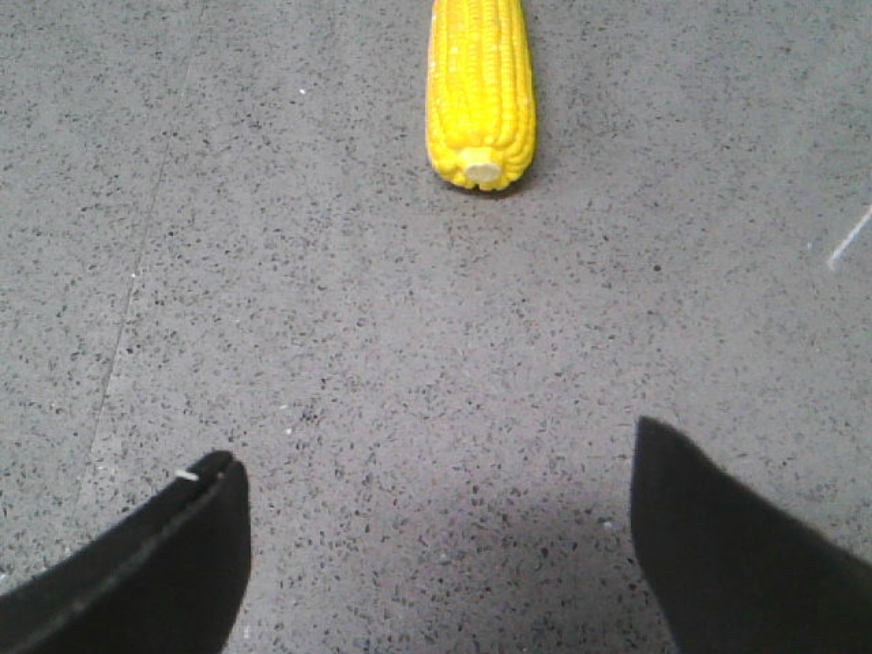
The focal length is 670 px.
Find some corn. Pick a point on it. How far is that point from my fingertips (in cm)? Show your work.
Where the fingertips would meet: at (448, 495), depth ~ 11.7 cm
Corn: at (480, 71), depth ~ 30.7 cm
Forward = object depth - fingertip depth = 30.7 - 11.7 = 19.0 cm
Right of the fingertips ~ 1.9 cm
Down from the fingertips ~ -14.1 cm
Total distance = sqrt(forward**2 + right**2 + down**2) = sqrt(19.0**2 + 1.9**2 + (-14.1)**2) = 23.7 cm
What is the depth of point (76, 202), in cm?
32.3
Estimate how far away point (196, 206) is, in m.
0.32
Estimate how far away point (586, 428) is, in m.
0.27
